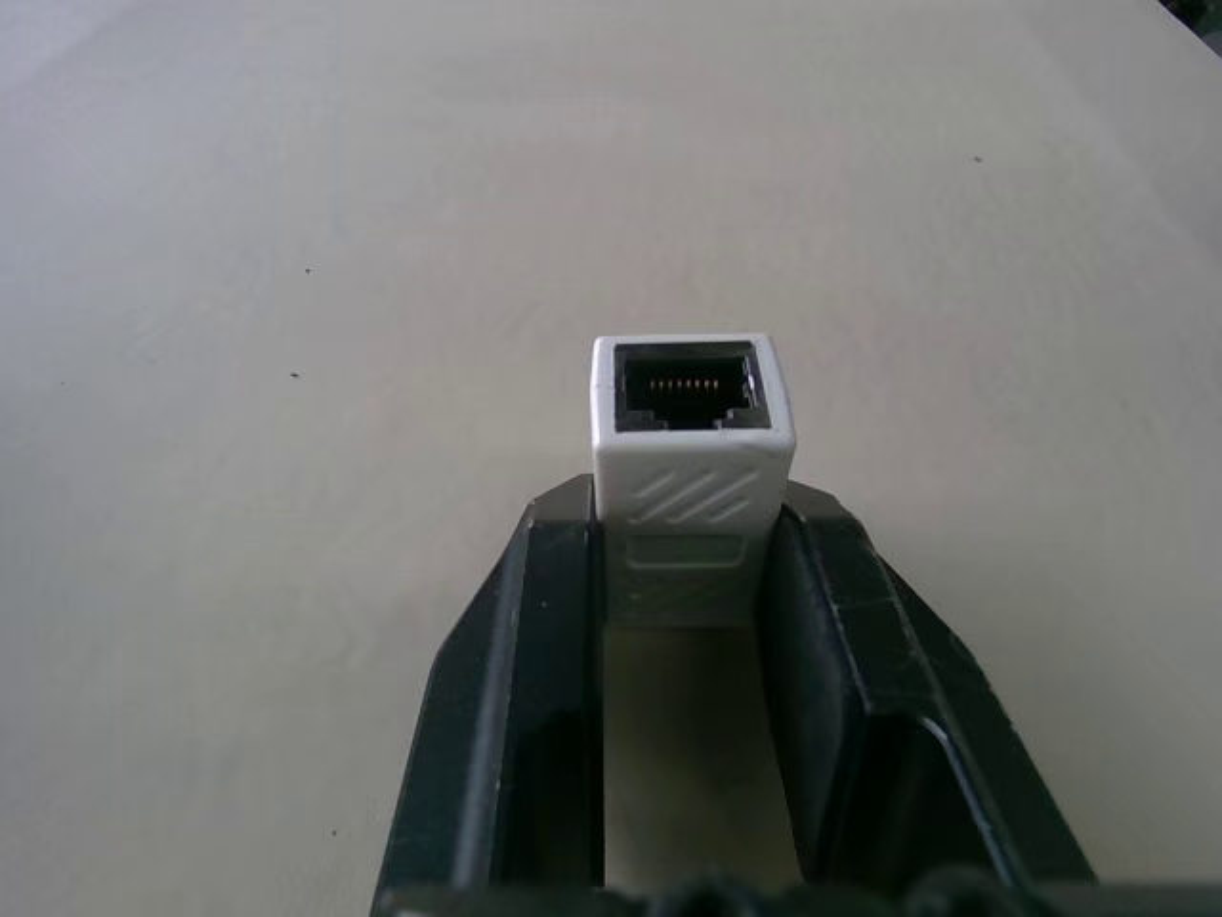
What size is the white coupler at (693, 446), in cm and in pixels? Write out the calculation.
True size ≈ 3.5 cm
Opposite edges: (693, 335), (693, 625)
Apparent size = 625 − 335 = 290 px
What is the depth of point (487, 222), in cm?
16.2
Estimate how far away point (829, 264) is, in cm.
15.3
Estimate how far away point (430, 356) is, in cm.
13.4
